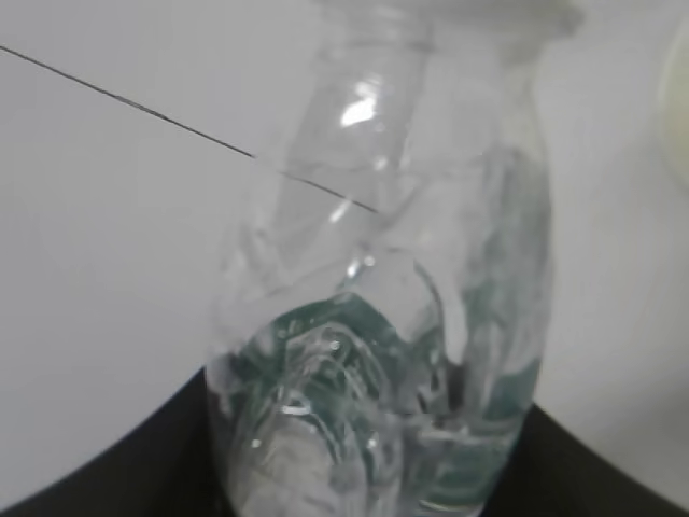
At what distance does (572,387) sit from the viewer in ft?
0.774

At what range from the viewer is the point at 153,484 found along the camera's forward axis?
0.071m

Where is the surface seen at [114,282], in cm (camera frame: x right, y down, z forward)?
(-18.0, 3.3, 41.7)

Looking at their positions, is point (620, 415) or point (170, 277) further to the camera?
point (170, 277)

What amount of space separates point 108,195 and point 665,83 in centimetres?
39.2

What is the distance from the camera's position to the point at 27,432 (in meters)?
0.364

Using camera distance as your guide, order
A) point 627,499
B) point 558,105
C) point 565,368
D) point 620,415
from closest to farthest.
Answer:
point 627,499
point 620,415
point 565,368
point 558,105

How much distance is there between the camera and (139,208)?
0.440 meters

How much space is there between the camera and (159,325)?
42.0 centimetres

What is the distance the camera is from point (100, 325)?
40.3 centimetres

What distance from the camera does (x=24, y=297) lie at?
0.388 meters

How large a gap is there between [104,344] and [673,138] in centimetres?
38.5

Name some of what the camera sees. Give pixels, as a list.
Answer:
- bottle (393,270)

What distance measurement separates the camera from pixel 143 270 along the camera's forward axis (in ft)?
1.404

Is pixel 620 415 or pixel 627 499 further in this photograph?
pixel 620 415

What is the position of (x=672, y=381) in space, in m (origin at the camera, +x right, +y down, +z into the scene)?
(0.120, 0.051, 0.195)

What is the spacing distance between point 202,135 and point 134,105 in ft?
0.249

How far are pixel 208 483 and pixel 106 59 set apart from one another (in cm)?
46.0
